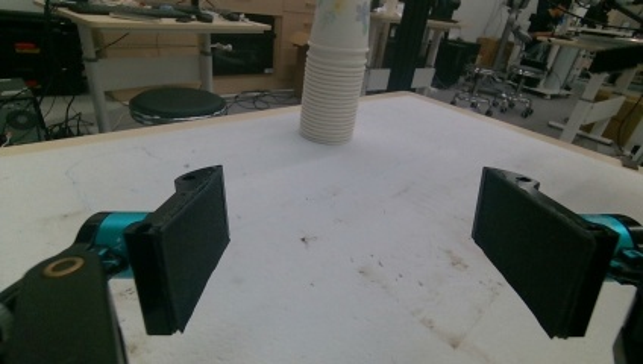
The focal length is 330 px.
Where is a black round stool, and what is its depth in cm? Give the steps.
Pixel: (166, 105)
Edges: (129, 109), (221, 99)
Apparent span = √((221 - 129)² + (109 - 99)²) = 93 px
Actual span ≈ 30.1 cm
Distance from the camera = focal length × actual span / apparent span = 330 × 30.1 / 93 = 106.8 cm
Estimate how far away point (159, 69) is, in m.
1.73
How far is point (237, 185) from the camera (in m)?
0.31
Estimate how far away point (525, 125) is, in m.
2.88
